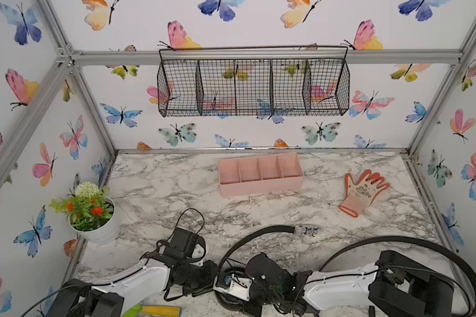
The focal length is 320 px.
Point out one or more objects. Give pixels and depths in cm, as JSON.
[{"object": "pink divided storage box", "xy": [265, 173], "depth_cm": 116.5}, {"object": "red and white work glove", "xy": [359, 194], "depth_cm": 108.9}, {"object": "white flower pot with plant", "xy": [90, 208], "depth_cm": 87.1}]
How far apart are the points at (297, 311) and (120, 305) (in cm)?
36.1
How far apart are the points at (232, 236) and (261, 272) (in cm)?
33.3
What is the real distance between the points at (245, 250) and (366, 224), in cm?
40.6
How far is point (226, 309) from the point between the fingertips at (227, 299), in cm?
2.7
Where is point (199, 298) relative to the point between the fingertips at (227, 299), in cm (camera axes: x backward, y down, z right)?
-1.9, 0.6, -7.8
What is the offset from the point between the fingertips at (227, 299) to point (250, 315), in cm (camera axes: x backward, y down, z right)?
7.8, 1.2, 6.1
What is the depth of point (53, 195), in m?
0.919
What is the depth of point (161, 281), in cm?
63.5
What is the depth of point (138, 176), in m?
1.161
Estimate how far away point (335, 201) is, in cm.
108.3
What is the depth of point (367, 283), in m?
0.510
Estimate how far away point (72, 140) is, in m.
1.023
